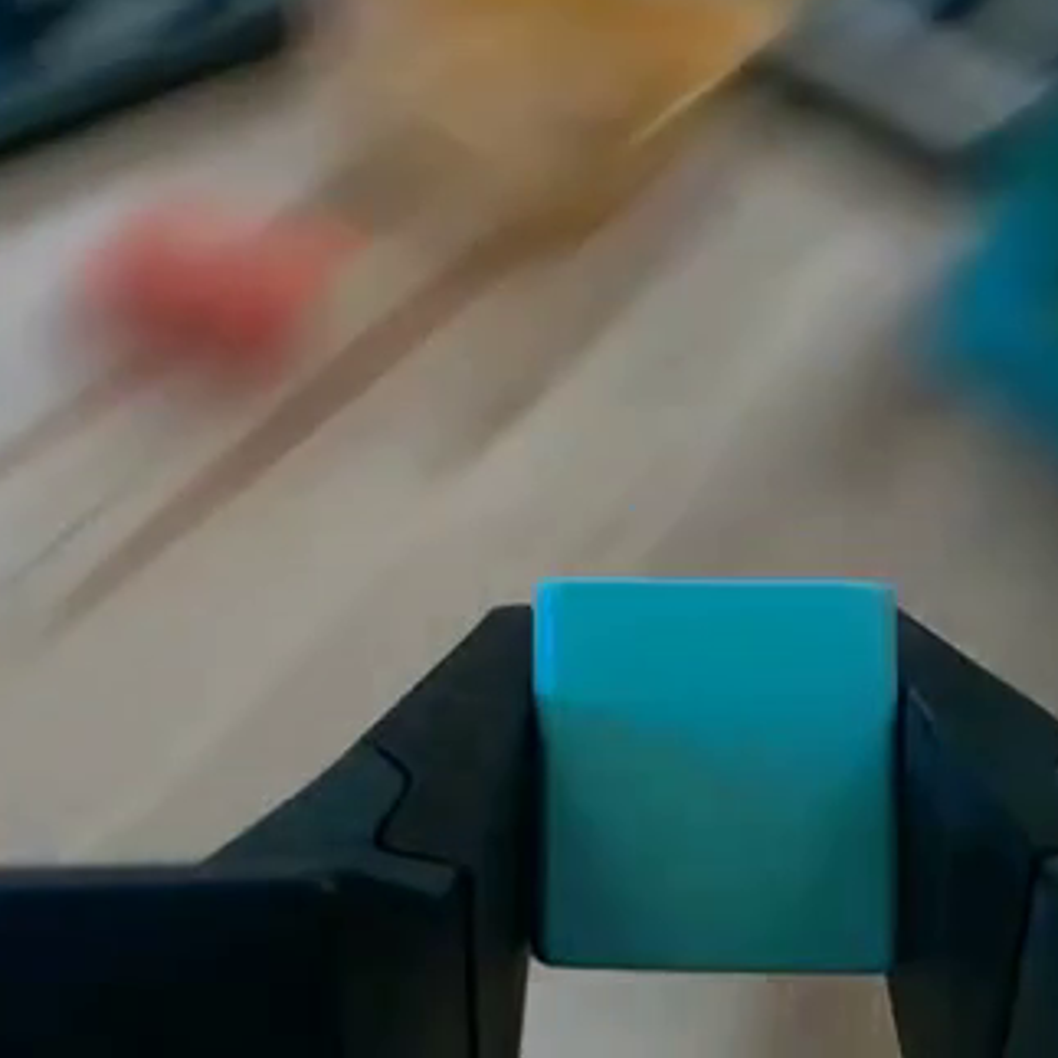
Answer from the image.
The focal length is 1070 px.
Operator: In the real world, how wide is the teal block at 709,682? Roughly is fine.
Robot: Around 3cm, I'd say.
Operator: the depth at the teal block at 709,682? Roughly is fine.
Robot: Its depth is about 8cm.
